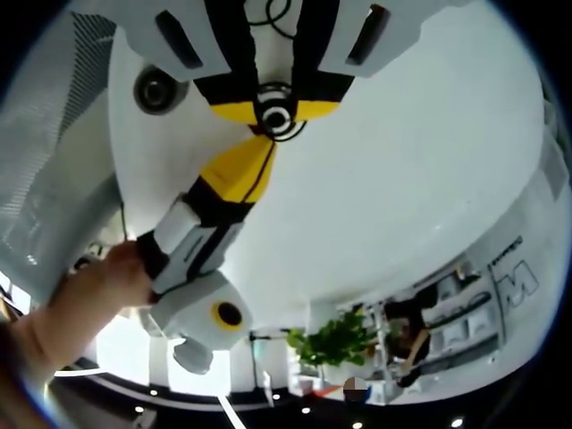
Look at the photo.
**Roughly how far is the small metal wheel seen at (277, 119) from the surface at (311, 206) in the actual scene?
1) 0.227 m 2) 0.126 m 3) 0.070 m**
2

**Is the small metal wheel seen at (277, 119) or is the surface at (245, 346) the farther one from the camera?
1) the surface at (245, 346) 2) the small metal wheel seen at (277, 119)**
1

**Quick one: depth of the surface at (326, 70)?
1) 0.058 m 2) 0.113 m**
1

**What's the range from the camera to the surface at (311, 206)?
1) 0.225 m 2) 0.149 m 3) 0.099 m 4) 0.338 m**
1

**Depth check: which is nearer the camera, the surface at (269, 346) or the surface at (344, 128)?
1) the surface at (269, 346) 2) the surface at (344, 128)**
2

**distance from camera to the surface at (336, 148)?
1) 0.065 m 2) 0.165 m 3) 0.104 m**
2

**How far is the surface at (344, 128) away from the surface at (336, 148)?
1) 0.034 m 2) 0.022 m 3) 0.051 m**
2

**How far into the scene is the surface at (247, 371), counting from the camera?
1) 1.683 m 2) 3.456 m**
2

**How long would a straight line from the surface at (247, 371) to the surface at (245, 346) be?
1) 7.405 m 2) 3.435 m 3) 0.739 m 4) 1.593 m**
3

